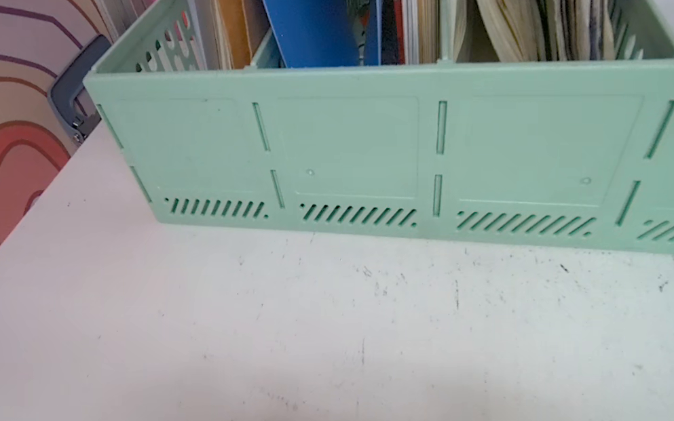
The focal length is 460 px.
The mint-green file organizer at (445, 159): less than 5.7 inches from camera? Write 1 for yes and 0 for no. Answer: 0
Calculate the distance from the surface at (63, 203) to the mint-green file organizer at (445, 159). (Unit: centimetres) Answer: 24.9 centimetres
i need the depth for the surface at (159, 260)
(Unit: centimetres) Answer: 25.2 centimetres
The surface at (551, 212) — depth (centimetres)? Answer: 21.2 centimetres
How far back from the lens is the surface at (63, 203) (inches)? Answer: 11.7 inches
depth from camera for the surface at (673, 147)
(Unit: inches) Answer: 7.2 inches
